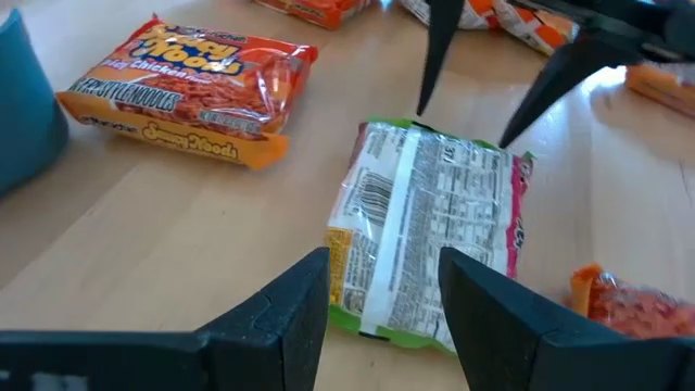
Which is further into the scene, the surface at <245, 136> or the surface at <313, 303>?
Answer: surface at <245, 136>
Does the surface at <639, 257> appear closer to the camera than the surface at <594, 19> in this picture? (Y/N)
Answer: N
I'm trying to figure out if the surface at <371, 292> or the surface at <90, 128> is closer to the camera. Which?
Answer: surface at <371, 292>
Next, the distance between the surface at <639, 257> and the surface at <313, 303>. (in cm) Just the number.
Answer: 23.9
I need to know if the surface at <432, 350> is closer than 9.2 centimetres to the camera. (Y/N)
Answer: N
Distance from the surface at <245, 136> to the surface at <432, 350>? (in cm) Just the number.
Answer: 15.8
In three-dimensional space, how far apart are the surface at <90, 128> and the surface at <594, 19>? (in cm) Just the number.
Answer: 31.9
